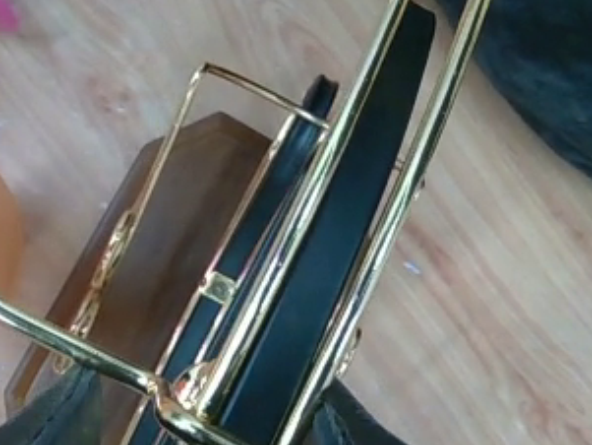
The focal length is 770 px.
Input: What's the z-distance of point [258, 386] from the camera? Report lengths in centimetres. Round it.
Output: The depth is 13cm.
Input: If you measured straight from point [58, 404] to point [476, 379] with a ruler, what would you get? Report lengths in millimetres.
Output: Best guess: 346mm.
